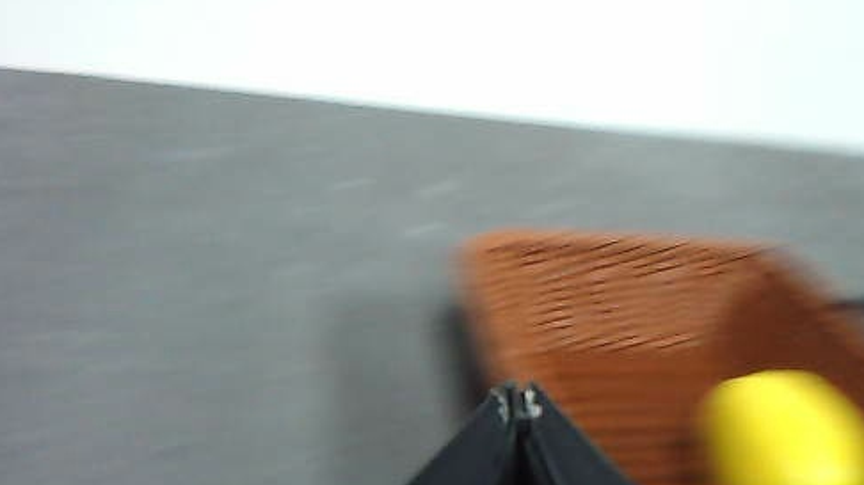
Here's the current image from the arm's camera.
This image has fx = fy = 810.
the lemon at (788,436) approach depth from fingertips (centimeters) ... 14
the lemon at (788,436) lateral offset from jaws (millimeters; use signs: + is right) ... 101
